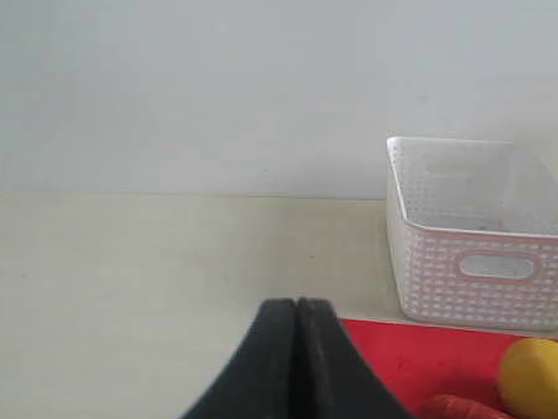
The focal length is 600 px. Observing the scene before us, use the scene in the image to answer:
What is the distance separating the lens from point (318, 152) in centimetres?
69.6

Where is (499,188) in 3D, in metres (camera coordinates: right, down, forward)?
(0.242, -0.023, 0.660)

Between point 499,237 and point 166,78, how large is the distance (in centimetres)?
39.0

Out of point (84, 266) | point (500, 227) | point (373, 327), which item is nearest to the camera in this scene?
point (373, 327)

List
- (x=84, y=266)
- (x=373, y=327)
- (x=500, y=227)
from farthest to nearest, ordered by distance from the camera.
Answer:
(x=500, y=227) > (x=84, y=266) > (x=373, y=327)

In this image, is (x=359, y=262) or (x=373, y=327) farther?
(x=359, y=262)

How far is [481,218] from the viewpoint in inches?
26.29

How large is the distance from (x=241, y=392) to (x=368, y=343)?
403 mm

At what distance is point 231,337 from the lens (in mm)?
480

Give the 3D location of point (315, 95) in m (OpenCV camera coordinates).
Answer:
(0.040, -0.127, 0.664)

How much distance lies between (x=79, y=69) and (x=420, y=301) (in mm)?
434

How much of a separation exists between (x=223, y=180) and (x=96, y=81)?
0.581ft

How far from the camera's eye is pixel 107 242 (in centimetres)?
61.3

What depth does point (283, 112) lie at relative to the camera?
67.5cm

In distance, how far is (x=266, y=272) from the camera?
570 mm

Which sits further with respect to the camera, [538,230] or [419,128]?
[419,128]

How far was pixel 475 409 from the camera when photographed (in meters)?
0.37

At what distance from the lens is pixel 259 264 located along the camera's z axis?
1.906ft

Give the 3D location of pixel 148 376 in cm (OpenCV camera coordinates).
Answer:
(-9.3, 11.9, 44.2)

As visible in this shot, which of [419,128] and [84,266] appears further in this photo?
[419,128]

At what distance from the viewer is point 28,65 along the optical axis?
65.9 cm

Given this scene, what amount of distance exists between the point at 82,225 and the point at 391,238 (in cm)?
32.0

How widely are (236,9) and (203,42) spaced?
1.99 inches
